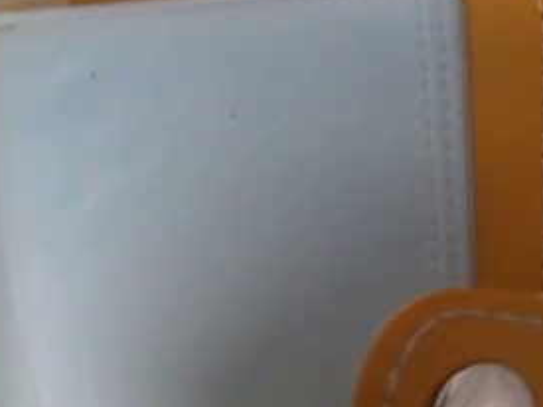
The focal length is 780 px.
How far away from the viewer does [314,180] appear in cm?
8.7

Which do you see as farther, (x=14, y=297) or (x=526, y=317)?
(x=14, y=297)

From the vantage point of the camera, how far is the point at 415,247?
84mm

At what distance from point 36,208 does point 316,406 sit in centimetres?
4.0

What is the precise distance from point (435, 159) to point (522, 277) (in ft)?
0.053

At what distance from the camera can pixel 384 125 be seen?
0.086 metres

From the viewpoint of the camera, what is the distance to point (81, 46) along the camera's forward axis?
0.310 ft

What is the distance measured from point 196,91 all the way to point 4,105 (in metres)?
0.024

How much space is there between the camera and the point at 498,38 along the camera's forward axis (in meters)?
0.085

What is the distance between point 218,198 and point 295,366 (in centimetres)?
2.1

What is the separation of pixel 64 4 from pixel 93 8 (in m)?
0.013

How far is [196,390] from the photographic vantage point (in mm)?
90

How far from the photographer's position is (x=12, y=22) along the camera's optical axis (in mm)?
99

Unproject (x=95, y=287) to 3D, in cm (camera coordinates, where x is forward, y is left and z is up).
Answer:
(9.3, 2.0, -1.0)

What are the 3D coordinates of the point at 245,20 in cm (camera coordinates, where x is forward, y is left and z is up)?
(9.0, 0.3, 2.0)

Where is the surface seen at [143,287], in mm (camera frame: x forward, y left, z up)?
(91, 15, -10)

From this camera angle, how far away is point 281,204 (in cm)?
8.8

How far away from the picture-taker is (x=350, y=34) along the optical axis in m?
0.086
